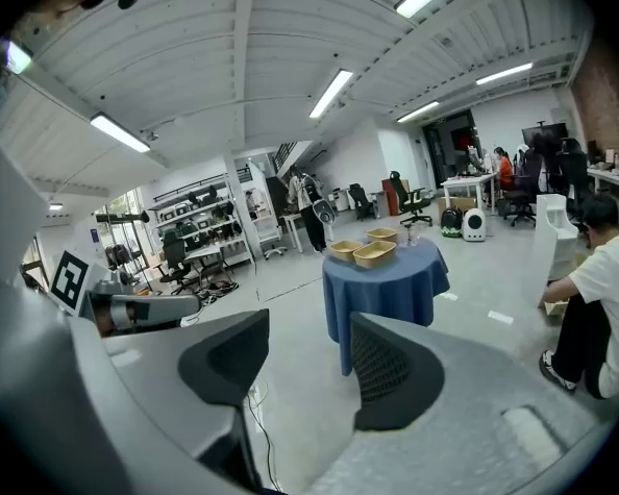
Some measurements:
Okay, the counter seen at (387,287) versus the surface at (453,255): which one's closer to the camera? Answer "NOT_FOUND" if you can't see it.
The counter seen at (387,287).
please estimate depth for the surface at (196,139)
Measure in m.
2.40 m.
